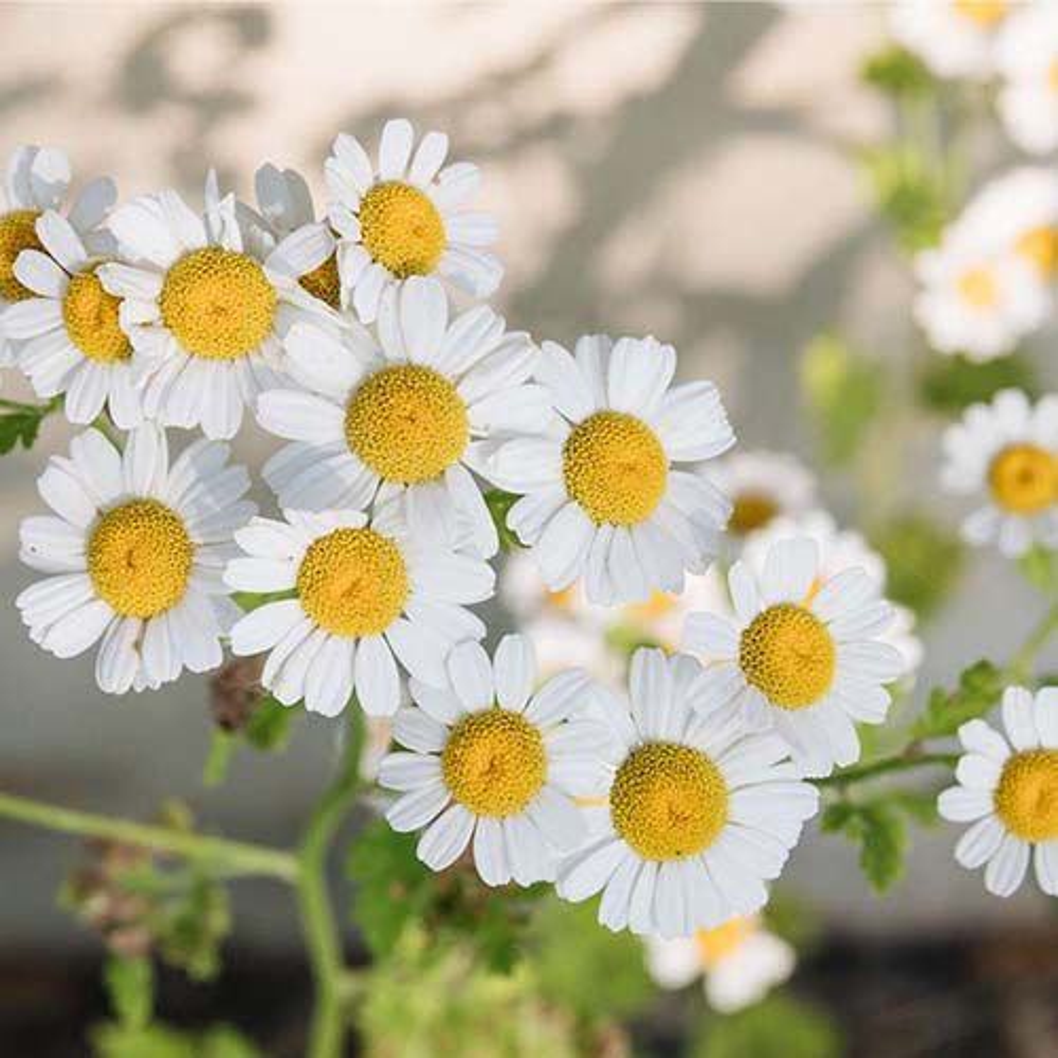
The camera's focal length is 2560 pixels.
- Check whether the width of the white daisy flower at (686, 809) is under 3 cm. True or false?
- true
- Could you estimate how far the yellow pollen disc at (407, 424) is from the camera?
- 18 cm
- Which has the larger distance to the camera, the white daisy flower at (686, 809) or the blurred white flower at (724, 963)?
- the blurred white flower
